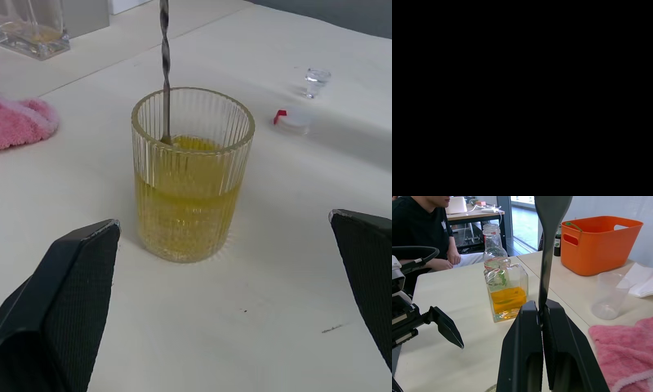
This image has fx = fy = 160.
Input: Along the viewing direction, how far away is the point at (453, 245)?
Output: 120.4cm
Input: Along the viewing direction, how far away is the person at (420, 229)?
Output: 89.8cm
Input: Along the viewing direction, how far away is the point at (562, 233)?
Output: 56.7cm
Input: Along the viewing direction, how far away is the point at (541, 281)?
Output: 7.9cm
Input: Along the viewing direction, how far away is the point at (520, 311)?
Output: 7.8cm
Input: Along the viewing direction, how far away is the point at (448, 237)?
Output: 116.8cm
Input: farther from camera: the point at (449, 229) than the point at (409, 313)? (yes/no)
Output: yes
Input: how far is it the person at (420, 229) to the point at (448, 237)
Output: 27.5cm
